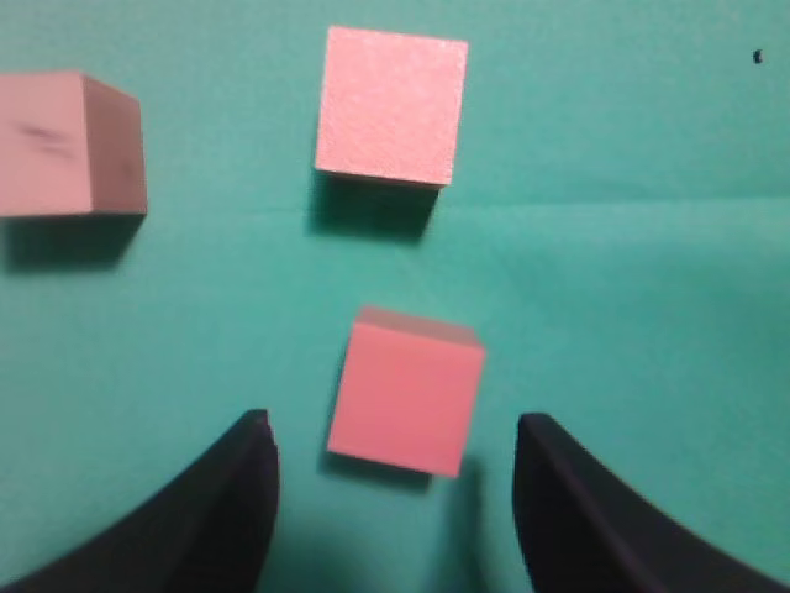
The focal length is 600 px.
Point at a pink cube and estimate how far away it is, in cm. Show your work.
Location: (412, 371)
Endpoints: (342, 377), (472, 406)
Size in pixels = √((472 - 342)² + (406 - 377)²) = 133 px
Physical size ≈ 2.9 cm
Distance from the camera = focal length · physical size / size in pixels = 600 · 2.9 / 133 = 13.1 cm
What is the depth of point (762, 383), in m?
0.166
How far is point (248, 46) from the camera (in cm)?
15.4
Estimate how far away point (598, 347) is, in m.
0.162
